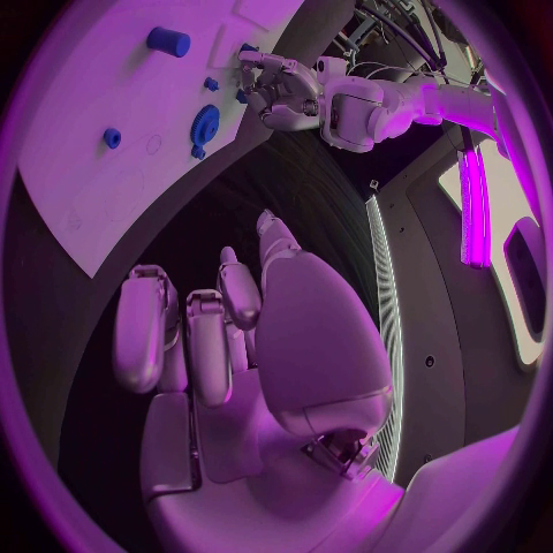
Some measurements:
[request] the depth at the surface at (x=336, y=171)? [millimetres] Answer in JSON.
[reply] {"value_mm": 2255}
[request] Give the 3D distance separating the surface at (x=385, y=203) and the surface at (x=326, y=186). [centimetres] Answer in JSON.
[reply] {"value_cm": 148}
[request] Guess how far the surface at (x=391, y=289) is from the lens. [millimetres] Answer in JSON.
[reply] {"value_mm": 1380}
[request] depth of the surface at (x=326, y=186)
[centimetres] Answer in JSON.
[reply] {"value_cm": 164}
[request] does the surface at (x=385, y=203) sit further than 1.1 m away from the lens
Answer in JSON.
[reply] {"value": true}
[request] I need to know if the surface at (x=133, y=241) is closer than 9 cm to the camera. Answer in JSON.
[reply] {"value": false}
